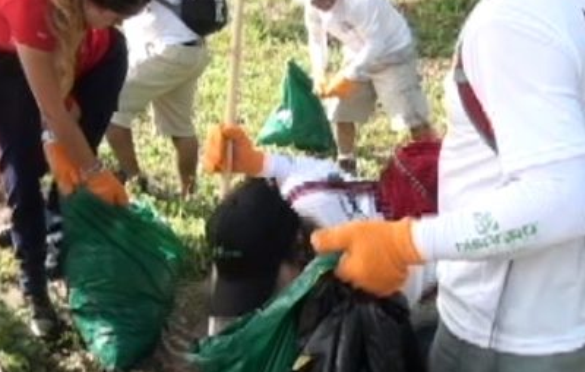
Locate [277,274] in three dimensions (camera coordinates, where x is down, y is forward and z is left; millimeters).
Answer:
(206, 2836, 36)

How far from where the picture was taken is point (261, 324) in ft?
7.77

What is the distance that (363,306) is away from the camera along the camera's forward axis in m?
2.24

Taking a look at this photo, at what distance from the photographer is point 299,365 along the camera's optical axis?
2.35m

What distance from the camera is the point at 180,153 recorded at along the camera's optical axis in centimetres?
558

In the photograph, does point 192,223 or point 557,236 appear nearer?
point 557,236

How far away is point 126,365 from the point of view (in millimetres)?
3928

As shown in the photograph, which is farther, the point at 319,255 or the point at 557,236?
the point at 319,255

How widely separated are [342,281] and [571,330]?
0.43 metres

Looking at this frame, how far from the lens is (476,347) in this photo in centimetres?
205

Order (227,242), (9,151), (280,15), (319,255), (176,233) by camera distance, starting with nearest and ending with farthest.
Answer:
(319,255) → (227,242) → (9,151) → (176,233) → (280,15)

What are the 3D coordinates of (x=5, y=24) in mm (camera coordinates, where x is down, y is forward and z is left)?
(-494, 3705, 878)

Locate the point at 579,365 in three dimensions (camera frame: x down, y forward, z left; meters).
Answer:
(0.30, 2.03, -0.48)

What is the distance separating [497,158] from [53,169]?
242cm

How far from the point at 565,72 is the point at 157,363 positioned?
2546 mm

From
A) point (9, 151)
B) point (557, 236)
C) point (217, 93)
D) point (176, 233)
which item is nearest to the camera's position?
point (557, 236)

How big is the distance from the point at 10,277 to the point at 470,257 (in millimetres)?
3120

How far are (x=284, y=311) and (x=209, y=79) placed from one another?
5.07 metres

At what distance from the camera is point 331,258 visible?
2.27m

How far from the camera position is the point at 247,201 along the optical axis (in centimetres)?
282

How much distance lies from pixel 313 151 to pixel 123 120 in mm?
1068

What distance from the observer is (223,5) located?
5.23 meters

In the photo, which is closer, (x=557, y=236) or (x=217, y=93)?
(x=557, y=236)
